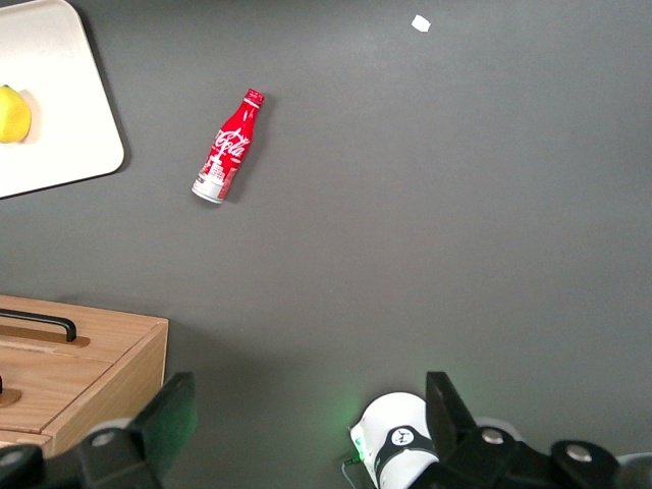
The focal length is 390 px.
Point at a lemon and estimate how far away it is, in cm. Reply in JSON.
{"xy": [14, 117], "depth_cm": 59.9}
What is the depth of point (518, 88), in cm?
65.7
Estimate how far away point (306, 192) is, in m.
0.68
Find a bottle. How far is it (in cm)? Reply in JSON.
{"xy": [231, 143], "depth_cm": 60.3}
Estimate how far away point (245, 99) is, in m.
0.62
